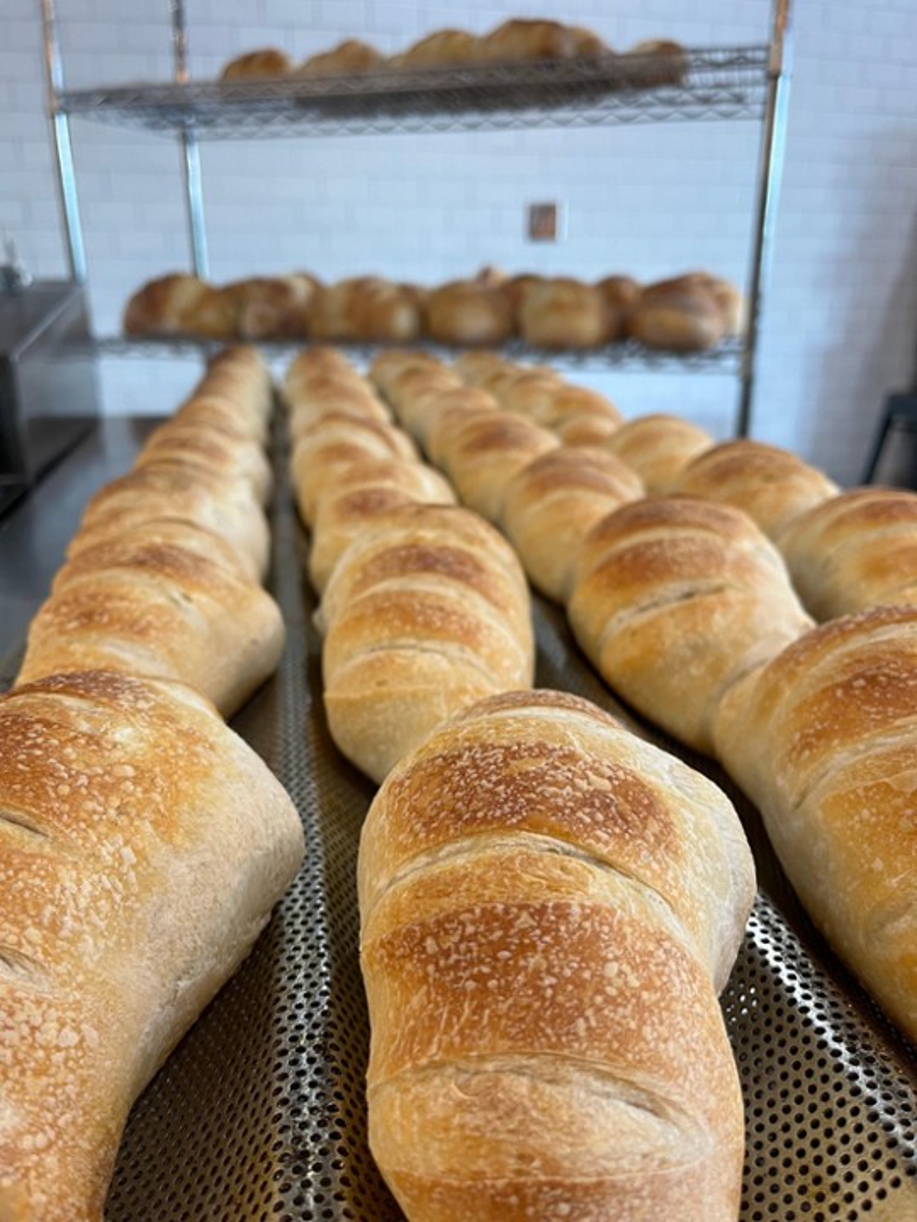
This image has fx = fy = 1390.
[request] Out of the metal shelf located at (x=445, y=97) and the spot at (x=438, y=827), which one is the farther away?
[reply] Seen from the camera, of the metal shelf located at (x=445, y=97) and the spot at (x=438, y=827) the further one is the metal shelf located at (x=445, y=97).
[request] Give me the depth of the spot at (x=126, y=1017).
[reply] The spot at (x=126, y=1017) lies at roughly 34.1 inches from the camera.
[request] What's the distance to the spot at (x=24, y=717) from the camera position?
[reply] From where the picture was taken, the spot at (x=24, y=717) is about 37.1 inches away.
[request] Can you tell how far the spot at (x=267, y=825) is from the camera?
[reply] The spot at (x=267, y=825) sits 39.5 inches from the camera.
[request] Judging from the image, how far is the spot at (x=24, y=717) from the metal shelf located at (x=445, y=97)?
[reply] The Euclidean distance from the spot at (x=24, y=717) to the metal shelf located at (x=445, y=97) measures 70.1 inches.
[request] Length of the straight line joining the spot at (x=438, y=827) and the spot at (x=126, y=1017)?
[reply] As the crow flies, the spot at (x=438, y=827) to the spot at (x=126, y=1017) is 9.0 inches.
